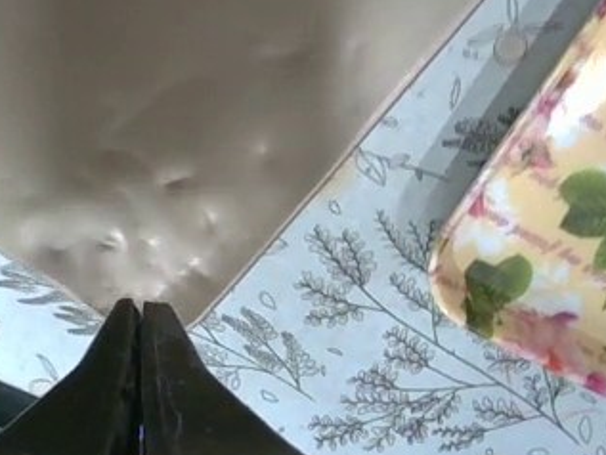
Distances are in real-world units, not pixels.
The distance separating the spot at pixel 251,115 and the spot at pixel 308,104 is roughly 1.1 centimeters.
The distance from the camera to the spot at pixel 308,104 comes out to 15.9 centimeters.
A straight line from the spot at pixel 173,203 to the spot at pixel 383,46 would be 5.0 centimeters long.
